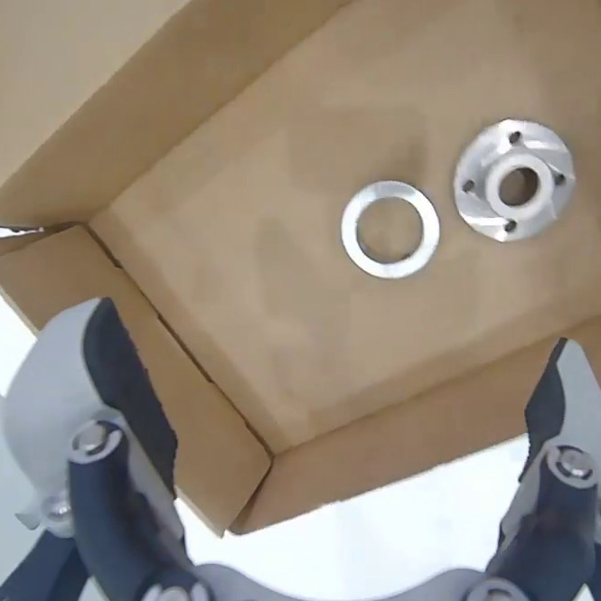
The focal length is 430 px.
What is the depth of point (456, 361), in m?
0.258
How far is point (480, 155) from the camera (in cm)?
20.6
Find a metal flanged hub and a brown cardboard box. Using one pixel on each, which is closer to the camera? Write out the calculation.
Metal flanged hub: at (517, 173), depth ≈ 20.4 cm
Brown cardboard box: at (159, 57), depth ≈ 17.0 cm
Depths: 17.0 < 20.4
Answer: brown cardboard box
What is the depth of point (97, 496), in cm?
7.6
